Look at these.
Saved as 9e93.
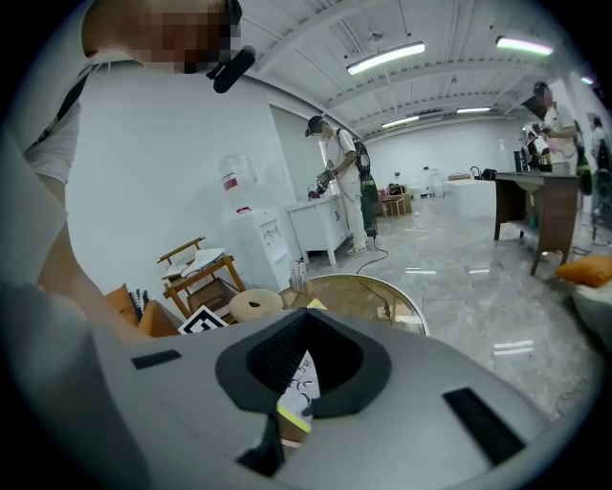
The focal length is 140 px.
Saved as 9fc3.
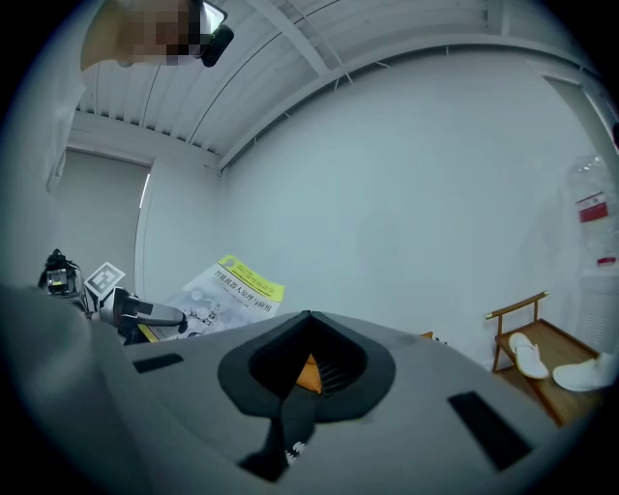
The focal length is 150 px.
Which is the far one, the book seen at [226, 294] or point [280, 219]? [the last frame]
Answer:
point [280, 219]
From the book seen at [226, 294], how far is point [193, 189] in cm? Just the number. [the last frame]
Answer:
185.1
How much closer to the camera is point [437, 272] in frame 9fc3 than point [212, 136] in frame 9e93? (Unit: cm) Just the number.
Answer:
52.2
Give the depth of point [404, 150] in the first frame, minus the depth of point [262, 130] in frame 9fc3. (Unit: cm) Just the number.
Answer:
268.3
